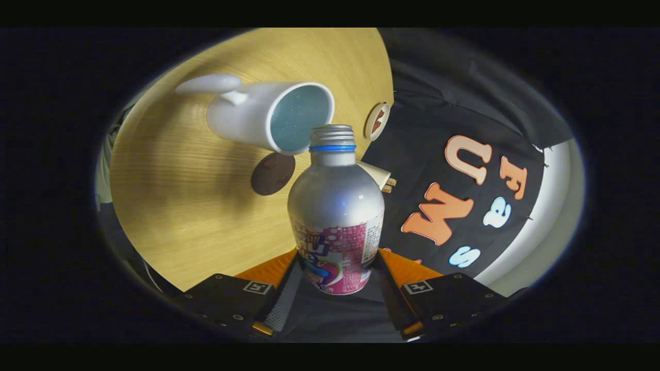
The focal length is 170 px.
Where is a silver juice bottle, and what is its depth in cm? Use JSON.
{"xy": [335, 195], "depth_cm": 9.3}
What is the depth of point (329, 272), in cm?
11.2
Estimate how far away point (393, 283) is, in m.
0.083
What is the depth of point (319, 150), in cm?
9.9
